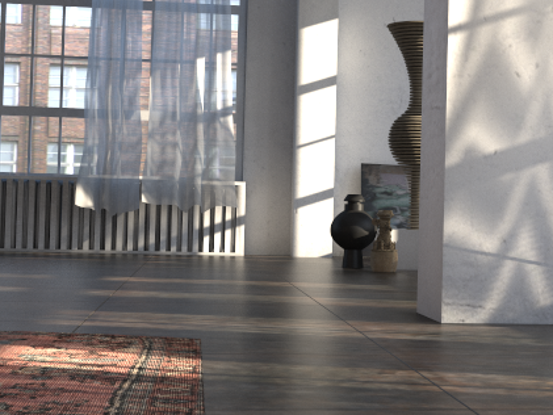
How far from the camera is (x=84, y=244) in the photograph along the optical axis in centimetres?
1348

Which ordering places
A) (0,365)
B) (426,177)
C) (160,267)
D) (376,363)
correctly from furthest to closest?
(160,267)
(426,177)
(376,363)
(0,365)

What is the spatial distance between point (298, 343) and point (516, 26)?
190 cm

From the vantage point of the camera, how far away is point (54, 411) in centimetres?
262

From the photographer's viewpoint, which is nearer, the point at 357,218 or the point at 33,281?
the point at 33,281

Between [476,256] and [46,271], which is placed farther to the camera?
[46,271]

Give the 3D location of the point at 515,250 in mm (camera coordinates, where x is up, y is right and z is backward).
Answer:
(-191, 1066, -5125)

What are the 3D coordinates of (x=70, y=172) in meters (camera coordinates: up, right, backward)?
(0.41, -2.39, -13.80)

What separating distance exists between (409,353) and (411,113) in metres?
7.14

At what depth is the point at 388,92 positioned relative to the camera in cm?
1409

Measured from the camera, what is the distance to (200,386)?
3.07 metres

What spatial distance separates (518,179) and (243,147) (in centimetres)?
895

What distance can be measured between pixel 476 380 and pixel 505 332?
147 centimetres

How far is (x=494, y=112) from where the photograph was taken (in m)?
5.12

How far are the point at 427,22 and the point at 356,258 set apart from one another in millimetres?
5451

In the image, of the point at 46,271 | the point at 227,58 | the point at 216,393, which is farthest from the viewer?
the point at 227,58

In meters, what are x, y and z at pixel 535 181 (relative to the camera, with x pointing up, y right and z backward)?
(0.11, 1.16, -5.14)

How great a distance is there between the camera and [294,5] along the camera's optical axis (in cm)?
1402

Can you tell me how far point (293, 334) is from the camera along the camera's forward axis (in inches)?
177

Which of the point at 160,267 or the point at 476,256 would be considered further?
the point at 160,267

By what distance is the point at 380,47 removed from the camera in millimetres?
14091

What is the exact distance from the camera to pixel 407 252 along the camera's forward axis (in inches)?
417

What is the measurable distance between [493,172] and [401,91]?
909 cm
